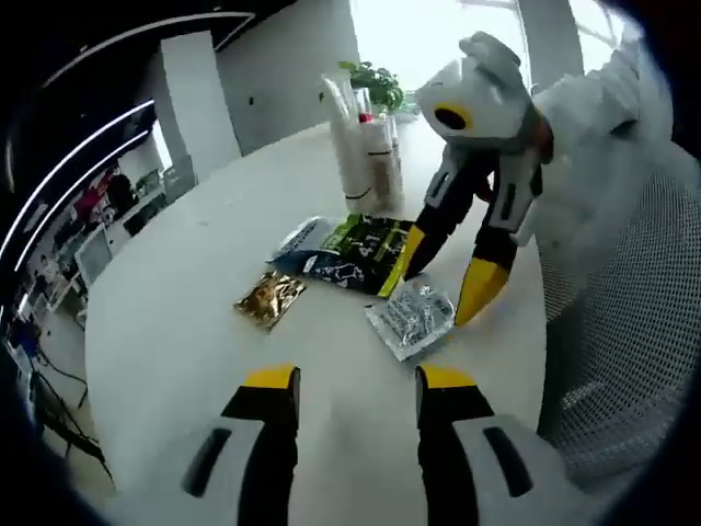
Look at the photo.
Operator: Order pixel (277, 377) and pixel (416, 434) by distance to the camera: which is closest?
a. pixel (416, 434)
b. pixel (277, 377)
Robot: b.
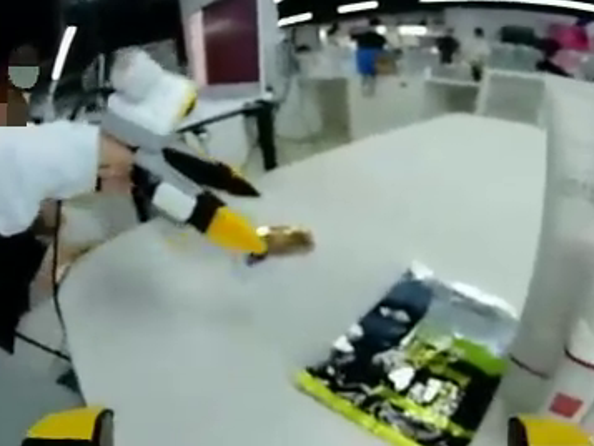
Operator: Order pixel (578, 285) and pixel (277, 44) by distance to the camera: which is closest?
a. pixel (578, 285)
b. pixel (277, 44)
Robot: a.
